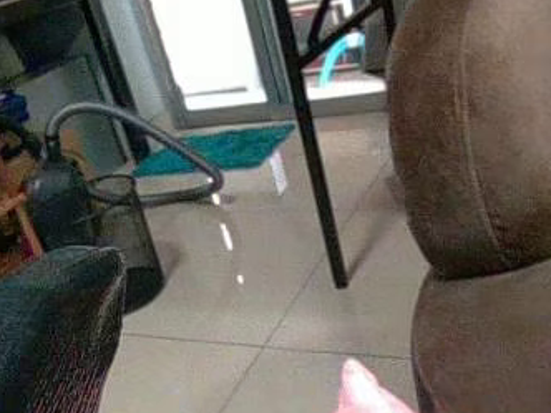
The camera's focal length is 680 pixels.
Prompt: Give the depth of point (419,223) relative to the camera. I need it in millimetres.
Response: 645 millimetres

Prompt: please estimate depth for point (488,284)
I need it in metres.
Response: 0.629 metres

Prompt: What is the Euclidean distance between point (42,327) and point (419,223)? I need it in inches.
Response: 23.4 inches

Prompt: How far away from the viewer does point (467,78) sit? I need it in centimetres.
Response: 60.1 centimetres

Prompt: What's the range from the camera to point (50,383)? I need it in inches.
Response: 2.8 inches

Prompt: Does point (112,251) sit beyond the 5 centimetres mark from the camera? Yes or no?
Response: yes

